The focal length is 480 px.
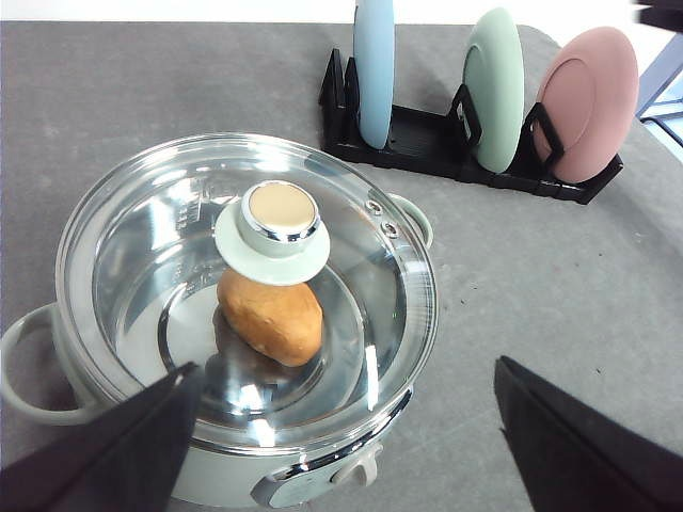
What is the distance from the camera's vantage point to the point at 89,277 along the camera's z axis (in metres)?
0.291

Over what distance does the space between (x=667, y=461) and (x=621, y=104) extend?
1.968 feet

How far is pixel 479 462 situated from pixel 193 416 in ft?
1.253

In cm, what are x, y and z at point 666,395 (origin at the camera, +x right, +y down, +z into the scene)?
(35.1, 15.8, 55.0)

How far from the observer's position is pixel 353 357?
0.412 meters

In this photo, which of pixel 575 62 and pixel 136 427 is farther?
pixel 575 62

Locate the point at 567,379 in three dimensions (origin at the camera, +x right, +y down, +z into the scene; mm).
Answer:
(227, 133, 521)

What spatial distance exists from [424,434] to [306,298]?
181 mm

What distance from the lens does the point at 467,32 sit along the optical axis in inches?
38.60

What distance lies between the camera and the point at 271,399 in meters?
0.383

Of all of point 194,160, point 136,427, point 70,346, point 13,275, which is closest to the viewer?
point 136,427

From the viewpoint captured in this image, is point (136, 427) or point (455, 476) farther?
point (455, 476)

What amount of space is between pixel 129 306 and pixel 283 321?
0.121m

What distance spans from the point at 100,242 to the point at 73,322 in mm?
67

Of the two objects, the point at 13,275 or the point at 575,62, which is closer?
the point at 13,275

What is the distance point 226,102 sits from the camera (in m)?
0.630

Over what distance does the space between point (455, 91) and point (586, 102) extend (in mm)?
259

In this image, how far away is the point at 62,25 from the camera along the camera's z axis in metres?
0.627

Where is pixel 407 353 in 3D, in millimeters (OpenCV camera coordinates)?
(35, 66, 325)

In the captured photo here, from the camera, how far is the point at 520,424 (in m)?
0.110

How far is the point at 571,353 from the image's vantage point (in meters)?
0.545

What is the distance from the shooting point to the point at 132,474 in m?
0.091

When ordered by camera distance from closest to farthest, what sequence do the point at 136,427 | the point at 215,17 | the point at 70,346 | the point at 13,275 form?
1. the point at 136,427
2. the point at 70,346
3. the point at 13,275
4. the point at 215,17
